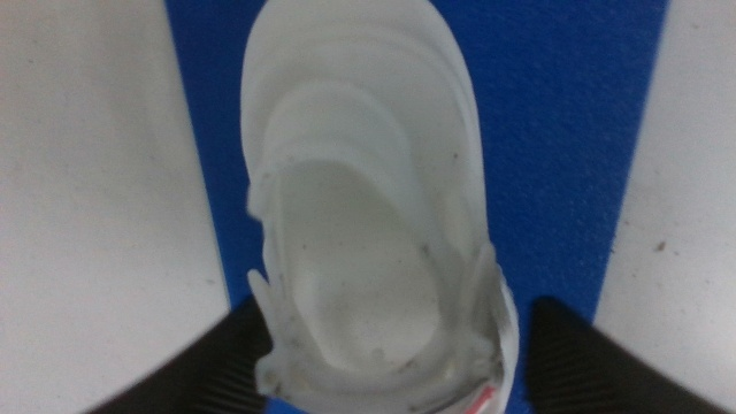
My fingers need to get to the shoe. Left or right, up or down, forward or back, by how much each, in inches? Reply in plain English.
Measured from the fingertips in the gripper frame, the shoe lies 0.4 inches to the left, 0.8 inches up and 0.7 inches forward.
